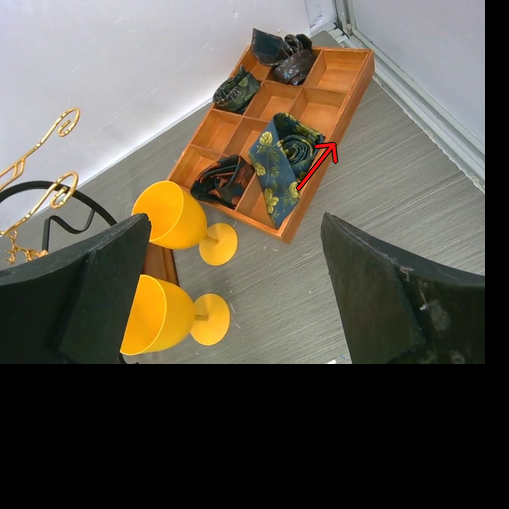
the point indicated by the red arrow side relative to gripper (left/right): Right.
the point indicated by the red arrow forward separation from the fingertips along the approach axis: 0.272 m.
